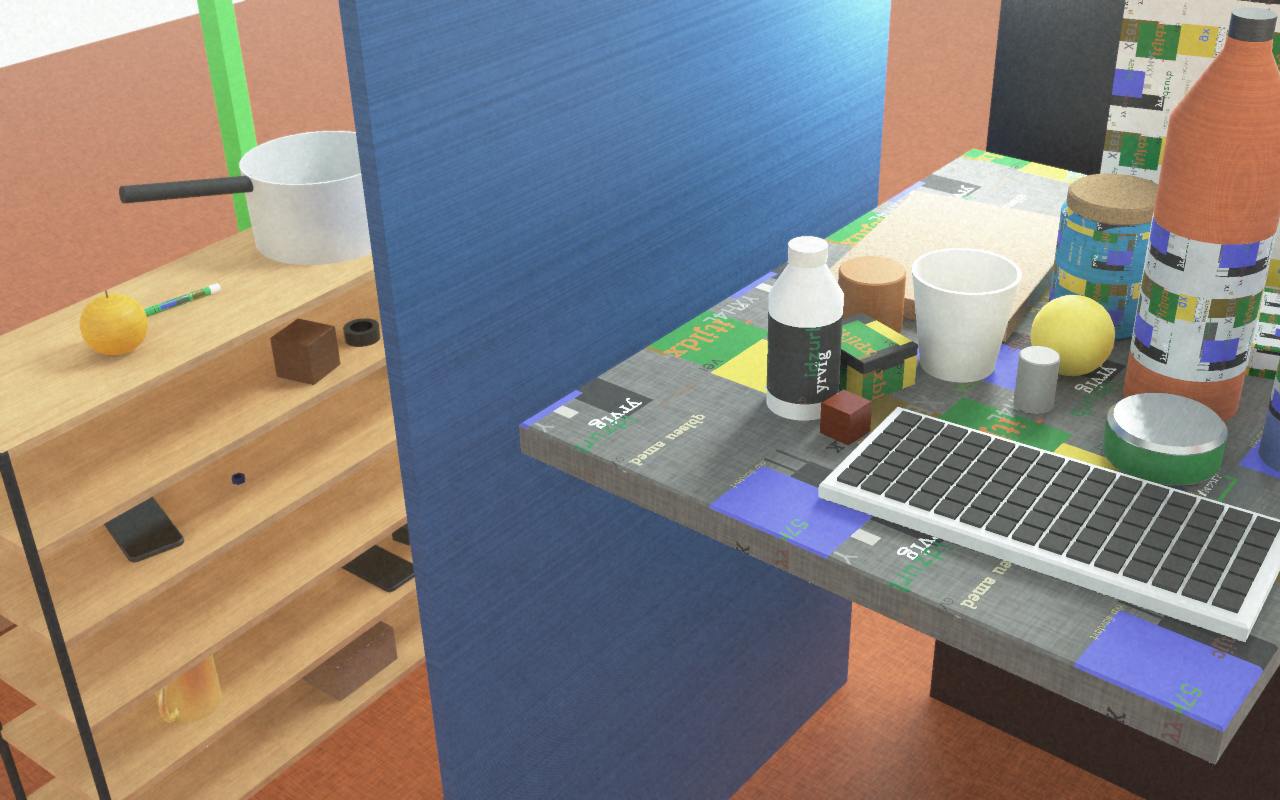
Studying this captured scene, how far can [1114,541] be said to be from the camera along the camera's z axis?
0.964m

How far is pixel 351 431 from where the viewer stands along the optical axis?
204.4cm

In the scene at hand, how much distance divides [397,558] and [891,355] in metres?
1.236

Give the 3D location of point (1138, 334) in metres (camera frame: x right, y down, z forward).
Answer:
(0.391, -0.051, 1.122)

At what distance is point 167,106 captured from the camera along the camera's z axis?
455.6cm

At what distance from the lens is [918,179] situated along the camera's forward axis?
3.875m

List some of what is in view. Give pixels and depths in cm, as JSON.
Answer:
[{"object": "bottle", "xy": [1212, 226], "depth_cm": 103.6}]

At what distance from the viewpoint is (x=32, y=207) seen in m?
3.863

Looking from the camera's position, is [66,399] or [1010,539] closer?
[1010,539]

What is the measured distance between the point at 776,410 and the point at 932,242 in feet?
1.072

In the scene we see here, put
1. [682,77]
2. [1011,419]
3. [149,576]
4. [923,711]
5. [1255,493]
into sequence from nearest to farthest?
1. [1255,493]
2. [1011,419]
3. [682,77]
4. [149,576]
5. [923,711]

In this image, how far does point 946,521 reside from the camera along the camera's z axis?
0.994 metres

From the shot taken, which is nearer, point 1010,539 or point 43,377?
point 1010,539

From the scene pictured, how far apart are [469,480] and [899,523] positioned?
0.459 meters

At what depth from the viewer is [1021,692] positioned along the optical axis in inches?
79.35

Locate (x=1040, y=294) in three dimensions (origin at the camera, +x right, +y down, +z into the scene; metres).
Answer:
(0.367, -0.097, 1.312)

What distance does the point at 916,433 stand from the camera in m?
1.088

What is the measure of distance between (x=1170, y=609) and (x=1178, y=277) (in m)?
0.278
